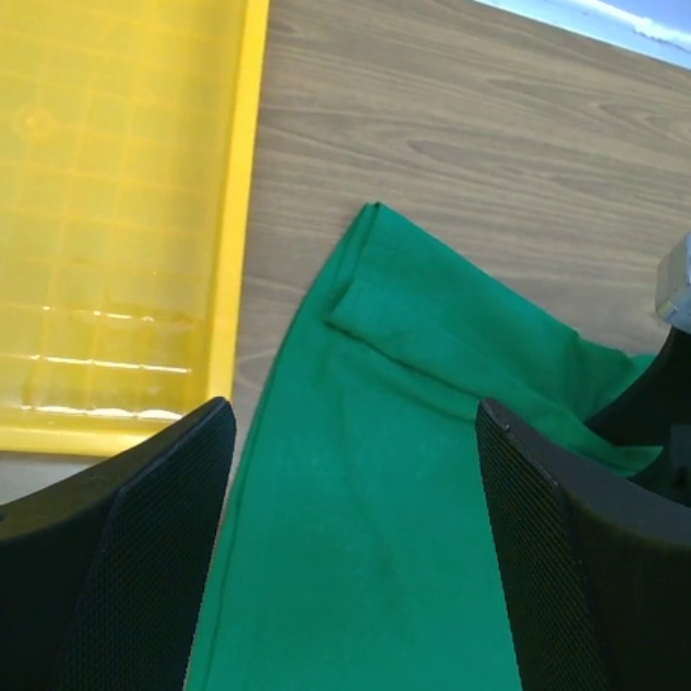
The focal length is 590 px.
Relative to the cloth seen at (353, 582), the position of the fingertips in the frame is higher.
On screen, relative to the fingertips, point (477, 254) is higher.
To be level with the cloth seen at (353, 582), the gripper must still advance 2 cm.
